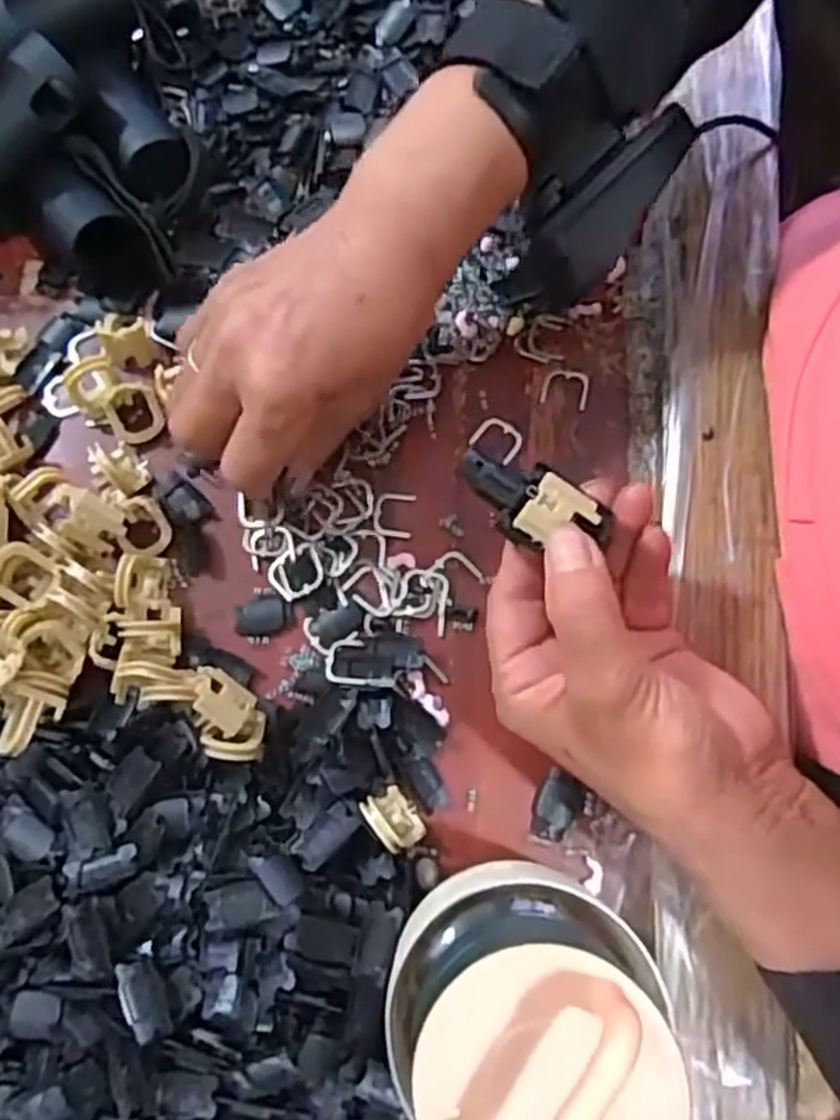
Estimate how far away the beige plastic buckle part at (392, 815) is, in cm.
28.4
